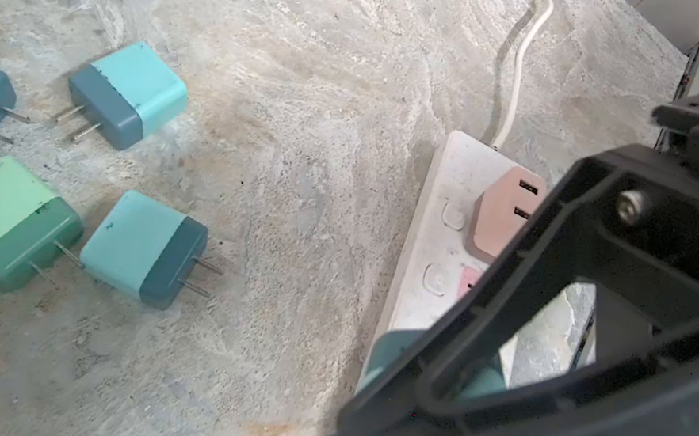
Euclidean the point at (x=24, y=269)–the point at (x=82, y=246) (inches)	1.2
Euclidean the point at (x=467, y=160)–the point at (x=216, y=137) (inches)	6.3
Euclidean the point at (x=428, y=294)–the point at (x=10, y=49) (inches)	10.6
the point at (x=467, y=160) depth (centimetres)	34.8
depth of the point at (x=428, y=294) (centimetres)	30.8
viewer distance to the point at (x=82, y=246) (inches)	11.8
